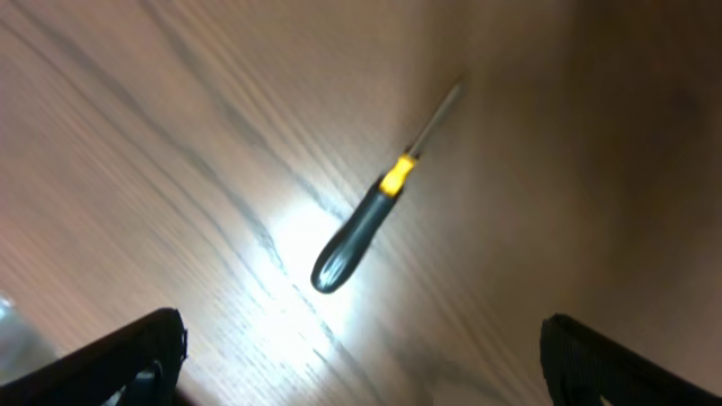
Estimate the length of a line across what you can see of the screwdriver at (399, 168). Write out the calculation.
Real size: about 15.2 cm
Edges: (318, 290), (460, 77)
Apparent size = sqrt((460 - 318)^2 + (290 - 77)^2) = 256 px
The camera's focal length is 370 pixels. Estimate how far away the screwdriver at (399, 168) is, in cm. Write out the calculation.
Distance from the camera = focal length * real size / apparent size = 370 * 15.2 / 256 = 22.0 cm
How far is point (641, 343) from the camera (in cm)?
22.3
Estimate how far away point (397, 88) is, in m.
0.214
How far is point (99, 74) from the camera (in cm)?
24.0
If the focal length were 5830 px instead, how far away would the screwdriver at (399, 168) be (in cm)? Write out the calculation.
Distance from the camera = focal length * real size / apparent size = 5830 * 15.2 / 256 = 346.2 cm
